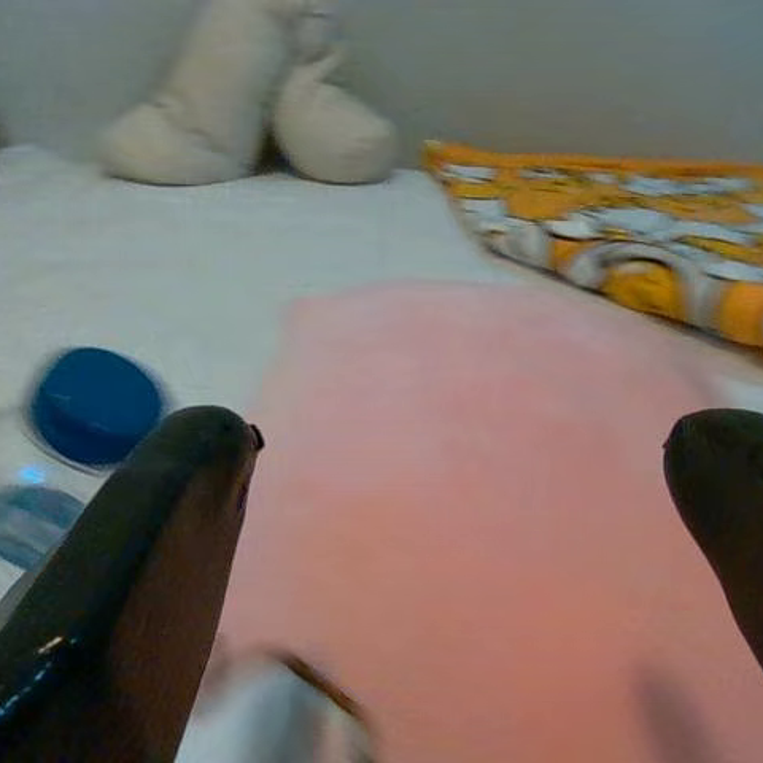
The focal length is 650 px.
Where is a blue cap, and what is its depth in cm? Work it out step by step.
Pixel: (94, 404)
Endpoints: (51, 447), (134, 363)
Size in the image = √((134 - 51)² + (447 - 363)²) = 118 px
True size ≈ 2.7 cm
Distance = focal length · true size / size in the image = 650 · 2.7 / 118 = 14.9 cm
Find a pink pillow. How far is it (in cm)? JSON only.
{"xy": [466, 544], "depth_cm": 17.1}
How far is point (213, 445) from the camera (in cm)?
8.8
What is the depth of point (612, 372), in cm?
25.1
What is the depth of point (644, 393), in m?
0.245
